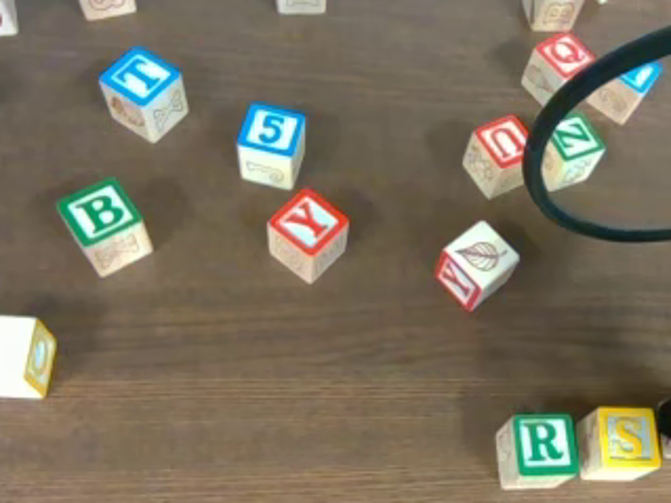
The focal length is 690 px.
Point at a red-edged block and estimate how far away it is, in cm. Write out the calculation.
Pixel: (306, 228)
Edges: (281, 208), (333, 260)
Size in the image = √((333 − 281)² + (260 − 208)²) = 74 px
Real size ≈ 3.7 cm
Depth = focal length × real size ÷ size in the image = 690 × 3.7 ÷ 74 = 34.5 cm
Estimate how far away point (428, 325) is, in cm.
37.1
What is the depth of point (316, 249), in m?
0.342
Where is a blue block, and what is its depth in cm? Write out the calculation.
Pixel: (141, 74)
Edges: (119, 93), (161, 58)
Size in the image = √((161 − 119)² + (93 − 58)²) = 55 px
Real size ≈ 3.0 cm
Depth = focal length × real size ÷ size in the image = 690 × 3.0 ÷ 55 = 37.6 cm
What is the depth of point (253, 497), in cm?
32.0
